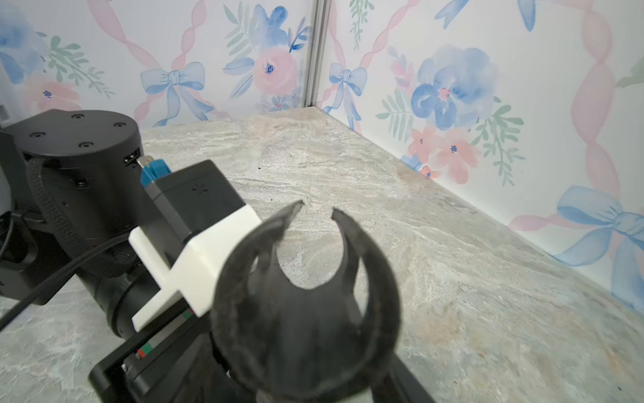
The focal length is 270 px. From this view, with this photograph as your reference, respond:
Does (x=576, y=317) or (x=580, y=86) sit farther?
(x=580, y=86)

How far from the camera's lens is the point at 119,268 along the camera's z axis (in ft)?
0.487

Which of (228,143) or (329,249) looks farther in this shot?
(228,143)

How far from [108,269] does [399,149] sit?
59.6 centimetres

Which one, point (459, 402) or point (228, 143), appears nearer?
point (459, 402)

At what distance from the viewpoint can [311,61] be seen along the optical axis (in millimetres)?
759

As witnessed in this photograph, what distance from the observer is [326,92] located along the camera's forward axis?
2.543 ft

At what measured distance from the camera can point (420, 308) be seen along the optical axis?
32.4 centimetres

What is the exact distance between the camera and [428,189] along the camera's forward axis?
529mm

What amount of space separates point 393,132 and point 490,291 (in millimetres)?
379

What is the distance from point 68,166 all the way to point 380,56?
2.070 ft

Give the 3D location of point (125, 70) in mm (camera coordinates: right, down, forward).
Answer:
(-407, -252, 501)

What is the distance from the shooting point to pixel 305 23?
70.7 cm

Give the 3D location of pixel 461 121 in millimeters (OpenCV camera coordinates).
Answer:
(256, -139, 522)

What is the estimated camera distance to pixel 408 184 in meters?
0.531

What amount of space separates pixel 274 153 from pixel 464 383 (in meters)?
0.433

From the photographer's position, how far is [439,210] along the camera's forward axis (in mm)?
481
